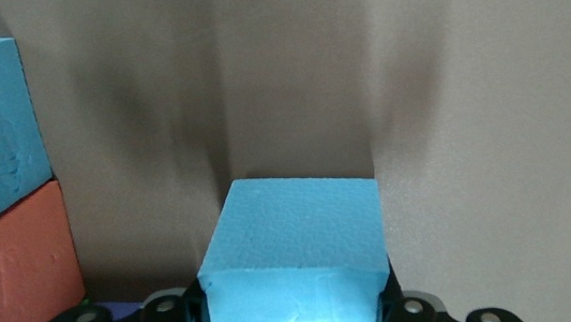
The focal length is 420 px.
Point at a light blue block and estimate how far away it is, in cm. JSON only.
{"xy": [15, 165], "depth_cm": 15.6}
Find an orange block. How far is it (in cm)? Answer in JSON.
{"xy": [31, 280], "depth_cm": 16.1}
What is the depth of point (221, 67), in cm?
15.9
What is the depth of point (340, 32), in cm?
15.4
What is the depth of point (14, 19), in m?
0.15
